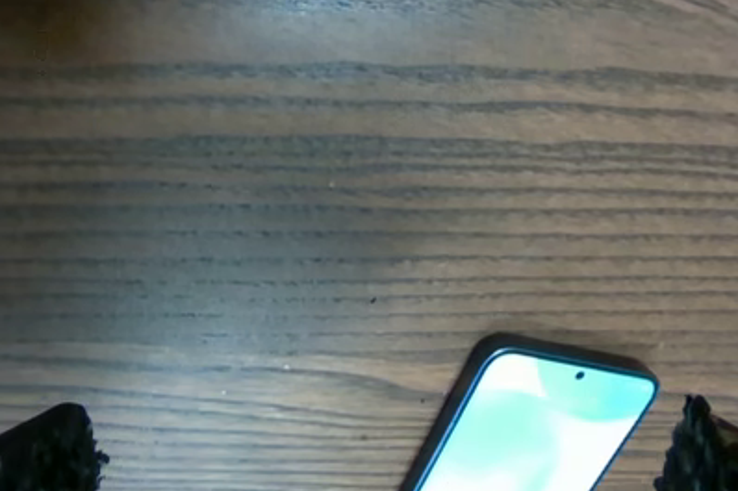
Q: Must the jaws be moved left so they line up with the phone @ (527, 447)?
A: no
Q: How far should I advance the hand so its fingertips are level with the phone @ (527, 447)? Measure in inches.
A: 3.3 inches
